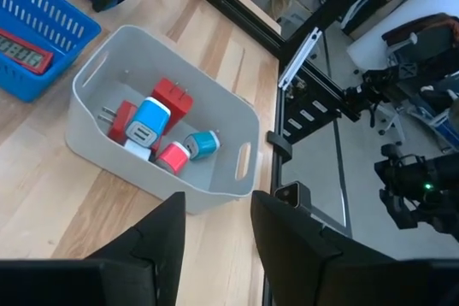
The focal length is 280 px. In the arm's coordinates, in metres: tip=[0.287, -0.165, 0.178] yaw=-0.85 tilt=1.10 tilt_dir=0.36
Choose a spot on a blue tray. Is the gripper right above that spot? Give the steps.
Blue tray: at (50, 23)
Where the gripper would land: (87, 286)
Gap right in the picture ≈ -0.114 m
Gap up in the picture ≈ 0.258 m
Picture right, in the arm's axes = (cos(yaw), sin(yaw)) = (cos(-0.85), sin(-0.85)) = (0.660, -0.751)
Picture up, in the arm's axes = (-sin(yaw), cos(yaw)) = (0.751, 0.660)
Move = gap right * picture right + gap up * picture up = -0.114 * (0.660, -0.751) + 0.258 * (0.751, 0.660) = (0.119, 0.256) m
Goal = tip + move = (0.287, -0.165) + (0.119, 0.256) = (0.406, 0.091) m
Distance to move = sqrt(0.119^2 + 0.256^2) = 0.282 m
Lined up (within 0.02 m)? 0.282 >= 0.02, so no
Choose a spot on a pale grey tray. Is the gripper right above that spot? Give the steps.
Pale grey tray: at (97, 131)
Where the gripper would land: (87, 286)
Gap right in the picture ≈ -0.036 m, after correcting for the viewing angle (in raw pixels, the point is right of the landing spot)
Gap up in the picture ≈ 0.110 m
Picture right, in the arm's axes = (cos(yaw), sin(yaw)) = (cos(-0.85), sin(-0.85)) = (0.660, -0.751)
Picture up, in the arm's axes = (-sin(yaw), cos(yaw)) = (0.751, 0.660)
Move = gap right * picture right + gap up * picture up = -0.036 * (0.660, -0.751) + 0.110 * (0.751, 0.660) = (0.059, 0.100) m
Goal = tip + move = (0.287, -0.165) + (0.059, 0.100) = (0.346, -0.065) m
Distance to move = sqrt(0.059^2 + 0.100^2) = 0.116 m
Lined up (within 0.02 m)? 0.116 >= 0.02, so no
